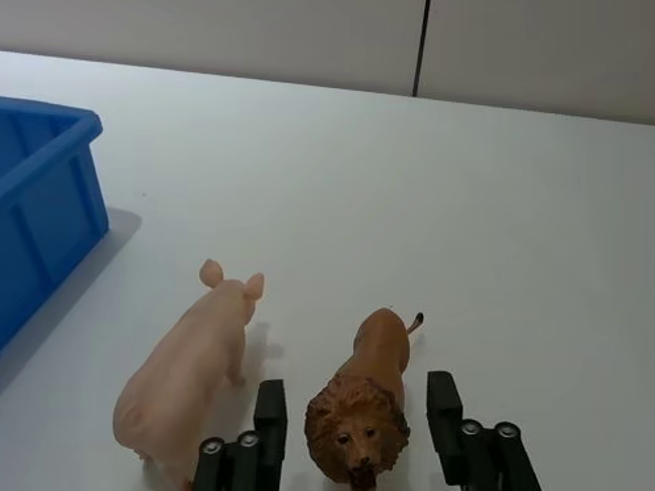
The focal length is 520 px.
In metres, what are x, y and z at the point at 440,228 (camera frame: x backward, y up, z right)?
(-0.342, 0.011, 0.075)

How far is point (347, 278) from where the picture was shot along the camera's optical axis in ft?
0.987

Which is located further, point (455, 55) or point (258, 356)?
point (455, 55)

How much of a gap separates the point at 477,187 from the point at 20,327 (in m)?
0.303

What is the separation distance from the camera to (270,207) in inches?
13.97

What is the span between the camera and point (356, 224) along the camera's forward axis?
0.342m

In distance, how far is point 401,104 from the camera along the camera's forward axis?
0.487 metres

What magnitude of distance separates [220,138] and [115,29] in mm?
205

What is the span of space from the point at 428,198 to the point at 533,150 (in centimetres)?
12.4

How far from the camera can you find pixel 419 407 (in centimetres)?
23.3

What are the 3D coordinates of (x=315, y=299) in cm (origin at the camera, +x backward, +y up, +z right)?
(-28.6, -3.0, -0.6)

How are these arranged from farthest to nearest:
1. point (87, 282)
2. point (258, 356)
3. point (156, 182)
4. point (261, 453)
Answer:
point (156, 182)
point (87, 282)
point (258, 356)
point (261, 453)

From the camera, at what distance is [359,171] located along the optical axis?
39.4cm

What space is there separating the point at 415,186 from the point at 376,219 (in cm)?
5.2

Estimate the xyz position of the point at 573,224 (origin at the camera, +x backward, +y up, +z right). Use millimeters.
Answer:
(-351, 14, 169)

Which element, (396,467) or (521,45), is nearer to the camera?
(396,467)

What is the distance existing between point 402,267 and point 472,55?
266 mm

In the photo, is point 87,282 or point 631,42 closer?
point 87,282

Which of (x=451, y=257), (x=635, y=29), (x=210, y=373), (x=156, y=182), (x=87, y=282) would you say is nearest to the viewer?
(x=210, y=373)

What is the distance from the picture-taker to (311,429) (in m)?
0.156

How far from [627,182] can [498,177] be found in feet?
0.333

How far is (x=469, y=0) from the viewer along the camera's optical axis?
449mm

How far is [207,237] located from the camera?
32.6 cm
